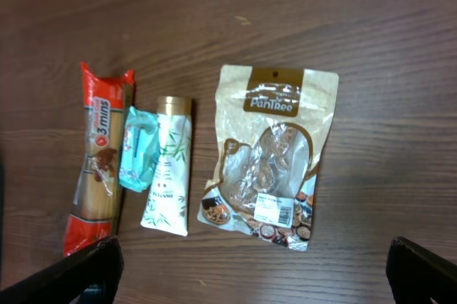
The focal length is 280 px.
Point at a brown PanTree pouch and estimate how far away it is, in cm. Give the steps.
Position in the image: (275, 101)
Opposite edges: (250, 234), (281, 68)
Apparent size = sqrt((281 - 250)^2 + (234 - 68)^2) = 169 px
Real size ≈ 22.3 cm
Distance from the camera = focal length * real size / apparent size = 280 * 22.3 / 169 = 36.9 cm
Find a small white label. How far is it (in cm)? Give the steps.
Position in the image: (273, 211)
Opposite edges: (256, 207), (291, 213)
Apparent size = sqrt((291 - 256)^2 + (213 - 207)^2) = 36 px
Real size ≈ 4.5 cm
Distance from the camera = focal length * real size / apparent size = 280 * 4.5 / 36 = 35.0 cm
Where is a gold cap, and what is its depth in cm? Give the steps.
Position in the image: (173, 105)
Opposite edges: (157, 105), (190, 105)
Apparent size = 190 - 157 = 33 px
Real size ≈ 4.5 cm
Distance from the camera = focal length * real size / apparent size = 280 * 4.5 / 33 = 38.2 cm
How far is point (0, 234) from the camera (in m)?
0.589
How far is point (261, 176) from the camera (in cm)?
36.0
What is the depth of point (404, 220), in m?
0.326
